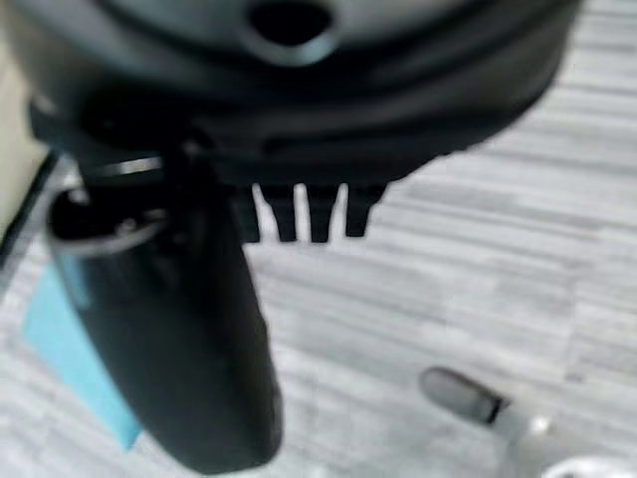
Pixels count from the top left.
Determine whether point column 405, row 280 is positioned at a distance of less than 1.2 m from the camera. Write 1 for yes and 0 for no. 1
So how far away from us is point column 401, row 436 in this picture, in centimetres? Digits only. 52.4
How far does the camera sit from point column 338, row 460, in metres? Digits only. 0.538
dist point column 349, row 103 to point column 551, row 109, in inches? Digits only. 32.5
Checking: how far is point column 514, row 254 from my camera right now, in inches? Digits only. 22.5
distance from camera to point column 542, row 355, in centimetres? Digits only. 50.8
